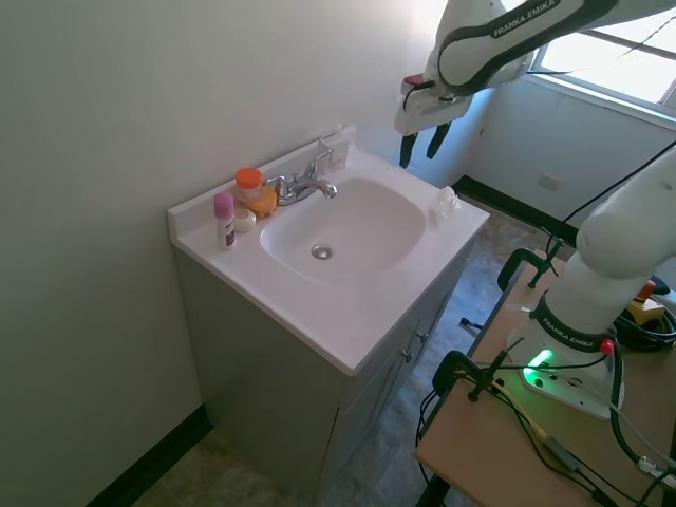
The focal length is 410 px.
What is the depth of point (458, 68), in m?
0.63
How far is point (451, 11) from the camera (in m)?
0.70
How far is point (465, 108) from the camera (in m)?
0.88
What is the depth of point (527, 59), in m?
0.68
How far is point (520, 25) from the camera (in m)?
0.57
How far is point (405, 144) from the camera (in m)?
0.87
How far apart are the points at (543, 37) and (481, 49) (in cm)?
8.4
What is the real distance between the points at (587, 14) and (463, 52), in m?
0.16
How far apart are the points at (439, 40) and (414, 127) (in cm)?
15.4
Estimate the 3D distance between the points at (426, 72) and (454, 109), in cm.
11.6
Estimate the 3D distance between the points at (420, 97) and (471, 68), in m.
0.15
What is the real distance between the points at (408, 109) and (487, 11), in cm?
19.6
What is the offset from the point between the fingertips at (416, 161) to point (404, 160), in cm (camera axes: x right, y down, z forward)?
-3.5, 0.7, -4.1
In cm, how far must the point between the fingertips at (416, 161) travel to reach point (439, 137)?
7.0
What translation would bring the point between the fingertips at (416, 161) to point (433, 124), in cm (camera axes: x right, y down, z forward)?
1.7, -5.5, -9.1
